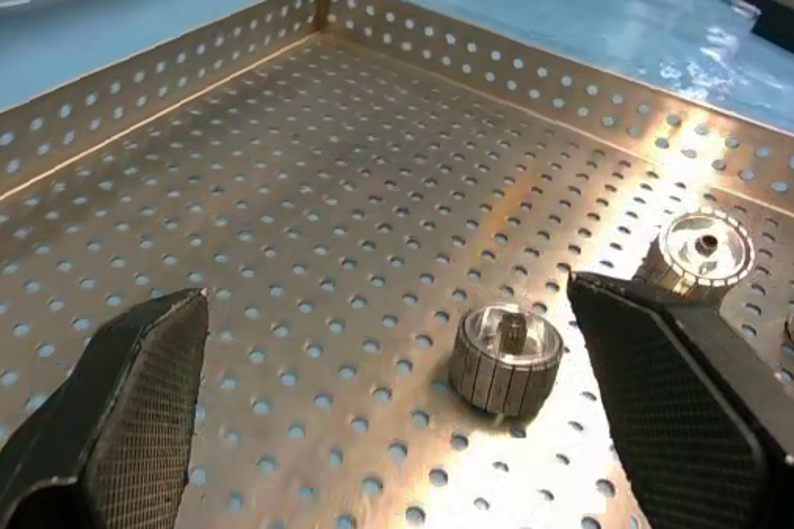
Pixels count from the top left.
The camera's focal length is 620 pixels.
width of the metal roller at <506, 357> in scene: 0.032 m.
distance camera to the metal roller at <506, 357>: 0.199 m.
